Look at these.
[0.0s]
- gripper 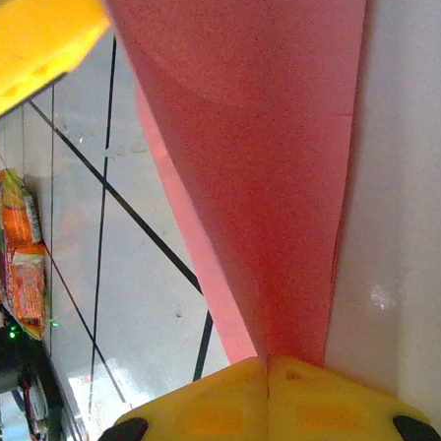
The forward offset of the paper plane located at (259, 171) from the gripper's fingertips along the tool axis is 1.9 cm.
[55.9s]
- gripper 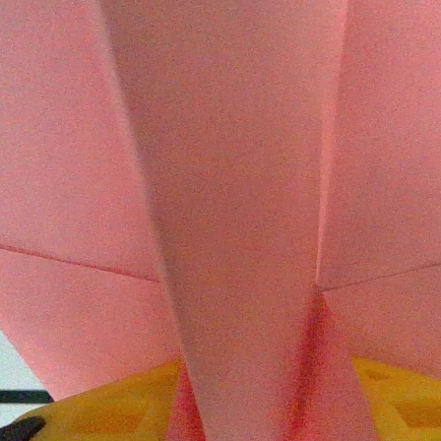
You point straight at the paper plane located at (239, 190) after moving 0.6 cm left and 4.5 cm up.
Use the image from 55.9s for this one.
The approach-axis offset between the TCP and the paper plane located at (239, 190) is 0.5 cm.
